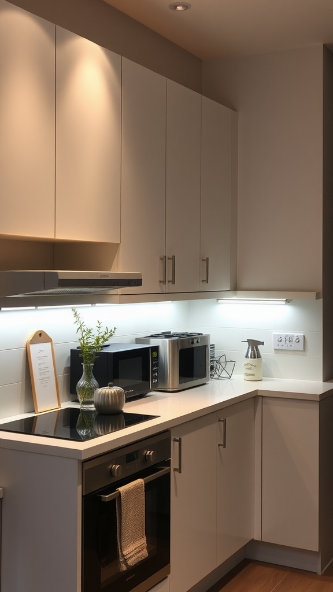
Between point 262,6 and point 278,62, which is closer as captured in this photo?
point 262,6

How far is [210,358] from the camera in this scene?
3.66 metres

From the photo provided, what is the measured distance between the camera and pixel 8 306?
2373mm

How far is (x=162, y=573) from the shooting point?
2.53 metres

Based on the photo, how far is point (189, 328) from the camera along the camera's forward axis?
3973mm

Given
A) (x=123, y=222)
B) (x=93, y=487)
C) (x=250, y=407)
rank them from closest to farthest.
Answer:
(x=93, y=487), (x=123, y=222), (x=250, y=407)

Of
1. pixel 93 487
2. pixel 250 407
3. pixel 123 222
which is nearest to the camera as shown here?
pixel 93 487

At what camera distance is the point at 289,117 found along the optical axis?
143 inches

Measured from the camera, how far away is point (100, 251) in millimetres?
2777

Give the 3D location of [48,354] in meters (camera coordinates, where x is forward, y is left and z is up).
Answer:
(2.79, 0.51, -0.25)

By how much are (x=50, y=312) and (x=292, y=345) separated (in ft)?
4.86

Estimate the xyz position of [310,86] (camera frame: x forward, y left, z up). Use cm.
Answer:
(359, -80, 116)

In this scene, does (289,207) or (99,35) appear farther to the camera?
(289,207)

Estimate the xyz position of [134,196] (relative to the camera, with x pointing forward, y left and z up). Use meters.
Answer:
(2.86, 0.14, 0.44)

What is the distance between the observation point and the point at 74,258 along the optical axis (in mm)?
2797

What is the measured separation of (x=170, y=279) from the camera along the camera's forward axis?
3115 mm

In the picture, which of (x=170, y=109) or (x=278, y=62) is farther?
(x=278, y=62)

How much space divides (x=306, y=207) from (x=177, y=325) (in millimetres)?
1007

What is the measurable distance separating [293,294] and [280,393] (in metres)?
0.57

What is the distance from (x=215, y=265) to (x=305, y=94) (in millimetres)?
1084

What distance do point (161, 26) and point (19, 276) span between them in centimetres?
178

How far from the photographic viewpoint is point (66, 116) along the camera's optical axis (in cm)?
245

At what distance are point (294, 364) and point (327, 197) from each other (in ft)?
3.16
